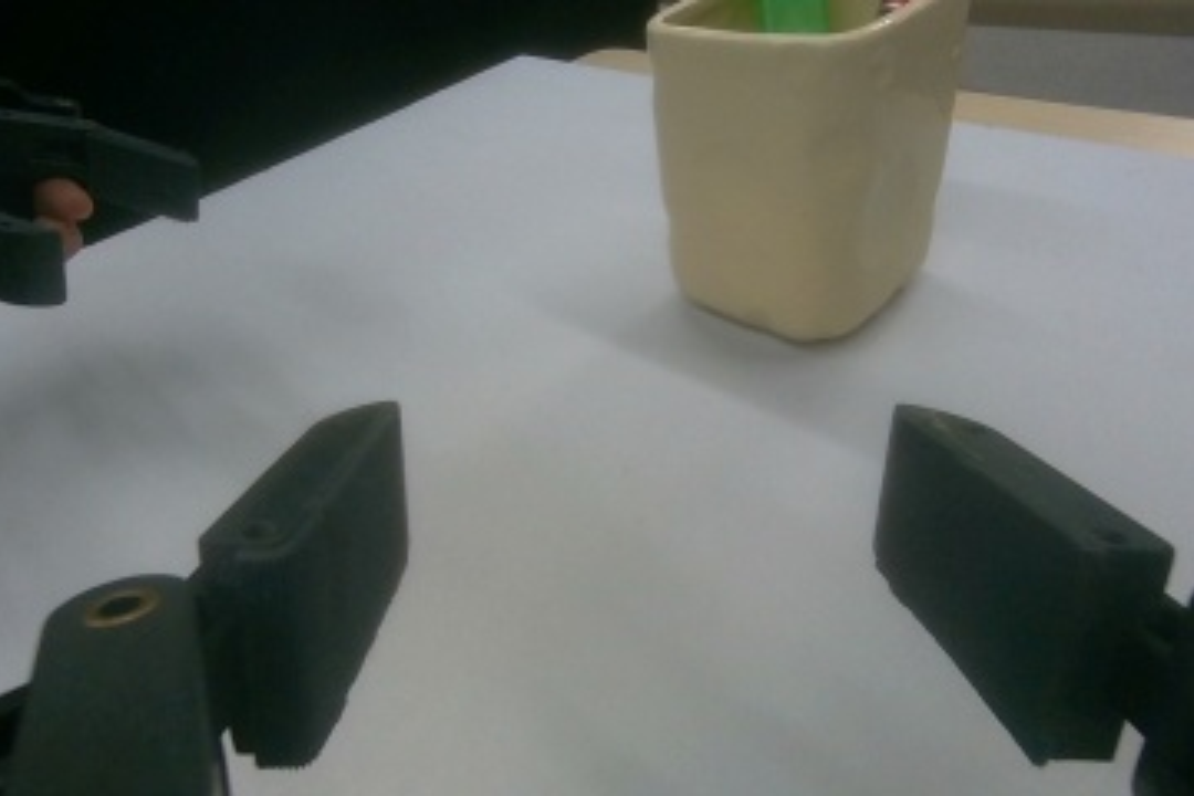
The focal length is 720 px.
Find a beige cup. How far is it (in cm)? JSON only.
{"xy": [804, 117], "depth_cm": 21.2}
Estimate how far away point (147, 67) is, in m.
0.629
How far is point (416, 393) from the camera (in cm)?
29.2
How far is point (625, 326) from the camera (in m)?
0.304
